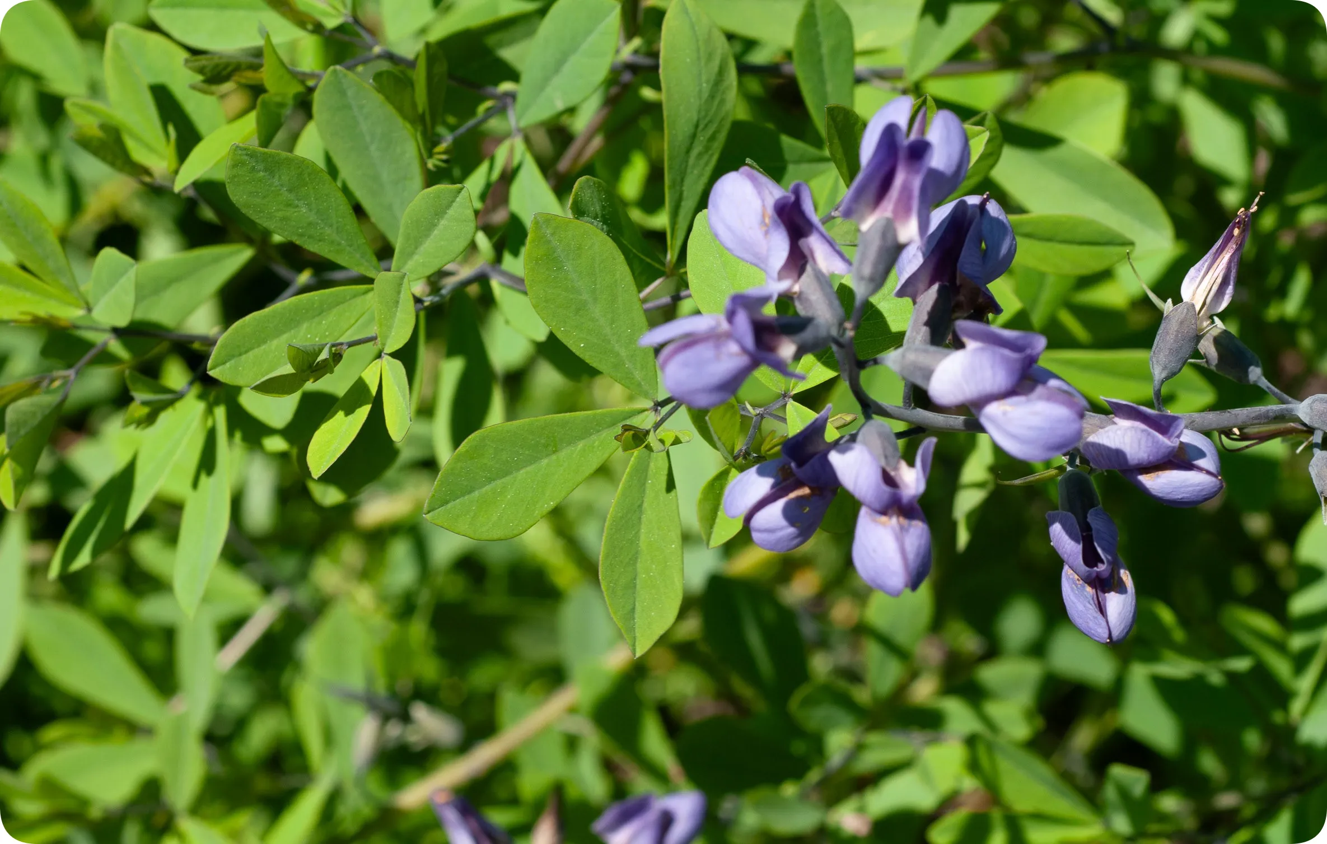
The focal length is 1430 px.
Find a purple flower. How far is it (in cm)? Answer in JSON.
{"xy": [1010, 390], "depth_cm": 22.6}
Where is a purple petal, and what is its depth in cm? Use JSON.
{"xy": [748, 219], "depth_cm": 24.9}
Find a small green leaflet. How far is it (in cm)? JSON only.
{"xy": [522, 471], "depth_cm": 26.7}
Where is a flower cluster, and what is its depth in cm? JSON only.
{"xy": [930, 363], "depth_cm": 23.1}
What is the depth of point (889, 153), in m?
0.231
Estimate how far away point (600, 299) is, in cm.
26.5
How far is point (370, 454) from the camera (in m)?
0.328
